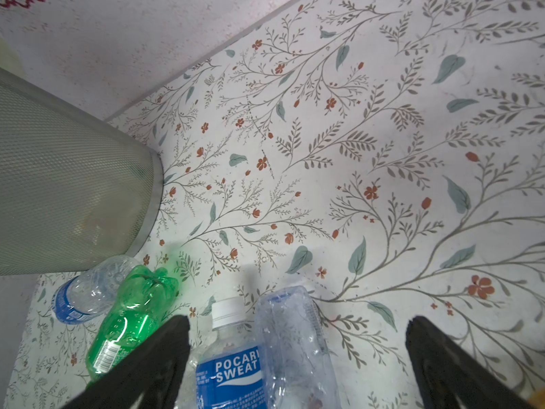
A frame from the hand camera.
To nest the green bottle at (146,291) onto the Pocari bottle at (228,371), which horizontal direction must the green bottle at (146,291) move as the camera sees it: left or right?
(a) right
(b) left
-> (a) right
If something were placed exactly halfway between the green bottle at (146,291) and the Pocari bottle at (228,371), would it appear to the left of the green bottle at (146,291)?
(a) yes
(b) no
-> (b) no
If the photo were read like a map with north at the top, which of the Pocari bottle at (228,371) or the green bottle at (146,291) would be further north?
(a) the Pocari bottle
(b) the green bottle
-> (b) the green bottle
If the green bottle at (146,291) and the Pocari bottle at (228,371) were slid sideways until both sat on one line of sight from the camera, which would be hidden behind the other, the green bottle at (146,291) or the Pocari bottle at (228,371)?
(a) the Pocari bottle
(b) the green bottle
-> (b) the green bottle
